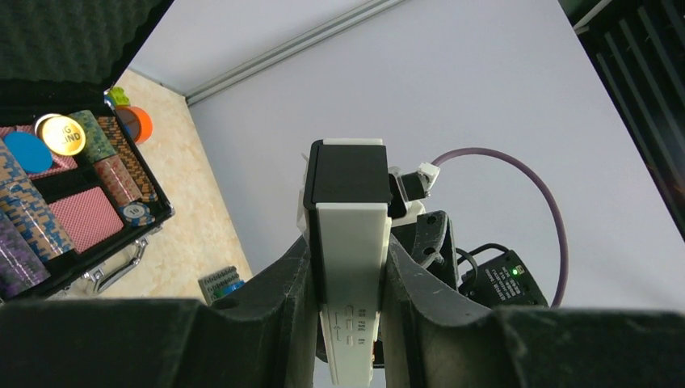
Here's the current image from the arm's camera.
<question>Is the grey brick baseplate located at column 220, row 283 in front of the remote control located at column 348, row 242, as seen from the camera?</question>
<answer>no</answer>
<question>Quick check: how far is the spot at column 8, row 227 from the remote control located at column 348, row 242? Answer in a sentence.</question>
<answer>The straight-line distance between the spot at column 8, row 227 and the remote control located at column 348, row 242 is 39 centimeters.</answer>
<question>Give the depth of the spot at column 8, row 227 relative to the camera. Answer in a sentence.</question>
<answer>The distance from the camera to the spot at column 8, row 227 is 32 centimeters.</answer>
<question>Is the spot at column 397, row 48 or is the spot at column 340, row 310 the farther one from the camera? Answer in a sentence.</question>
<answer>Of the spot at column 397, row 48 and the spot at column 340, row 310, the one sitting further away is the spot at column 397, row 48.</answer>
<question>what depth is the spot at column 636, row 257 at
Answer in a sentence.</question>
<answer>The camera sees the spot at column 636, row 257 at a depth of 78 centimeters.</answer>
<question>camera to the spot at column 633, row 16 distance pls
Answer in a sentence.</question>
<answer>As far as I can tell, the spot at column 633, row 16 is 189 centimeters from the camera.</answer>
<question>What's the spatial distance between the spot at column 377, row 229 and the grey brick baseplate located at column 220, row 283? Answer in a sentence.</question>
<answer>The spot at column 377, row 229 and the grey brick baseplate located at column 220, row 283 sit about 66 centimeters from each other.</answer>
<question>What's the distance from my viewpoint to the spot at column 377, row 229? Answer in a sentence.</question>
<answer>In this image, the depth of the spot at column 377, row 229 is roughly 9 centimeters.</answer>
